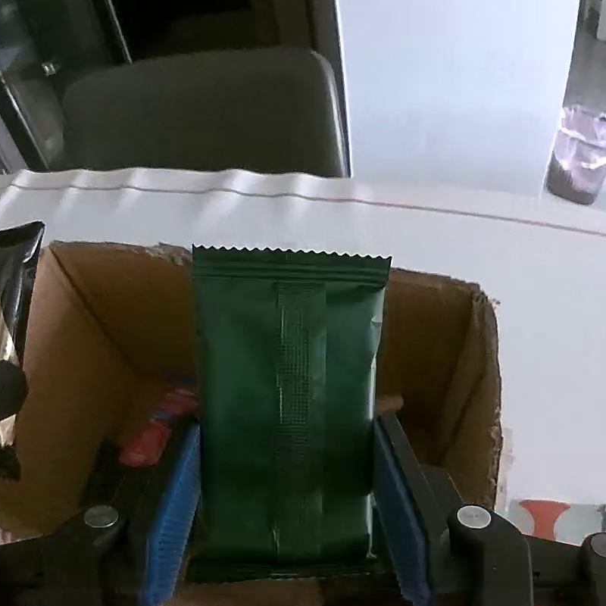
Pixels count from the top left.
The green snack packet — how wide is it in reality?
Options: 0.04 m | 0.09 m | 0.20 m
0.04 m
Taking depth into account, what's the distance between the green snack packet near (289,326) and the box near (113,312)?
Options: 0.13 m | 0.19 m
0.19 m
